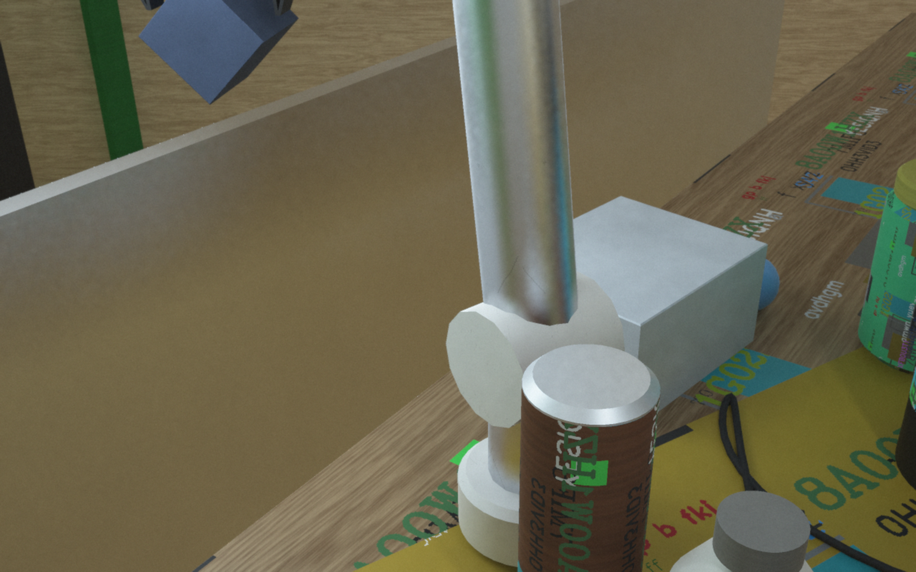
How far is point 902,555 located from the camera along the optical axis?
47.5 centimetres

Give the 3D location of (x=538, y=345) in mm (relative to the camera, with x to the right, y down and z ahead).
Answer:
(34, 25, 417)

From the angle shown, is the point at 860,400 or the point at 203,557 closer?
the point at 860,400

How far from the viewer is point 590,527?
0.378 metres

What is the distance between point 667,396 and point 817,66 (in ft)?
8.106

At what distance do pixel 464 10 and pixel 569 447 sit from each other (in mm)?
172

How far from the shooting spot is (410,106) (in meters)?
0.837

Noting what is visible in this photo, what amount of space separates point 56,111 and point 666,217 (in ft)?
8.664

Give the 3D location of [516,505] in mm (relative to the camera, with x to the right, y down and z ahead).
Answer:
(27, 103, 458)

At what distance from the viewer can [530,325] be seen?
1.376ft

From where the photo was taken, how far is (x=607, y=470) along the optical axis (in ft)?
1.197

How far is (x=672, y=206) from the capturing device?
846 mm

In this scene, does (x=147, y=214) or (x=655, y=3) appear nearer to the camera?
(x=147, y=214)

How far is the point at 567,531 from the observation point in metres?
0.381

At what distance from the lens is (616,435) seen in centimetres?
35.8

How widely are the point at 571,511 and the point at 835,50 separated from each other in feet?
8.849

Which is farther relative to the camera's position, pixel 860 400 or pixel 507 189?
pixel 860 400
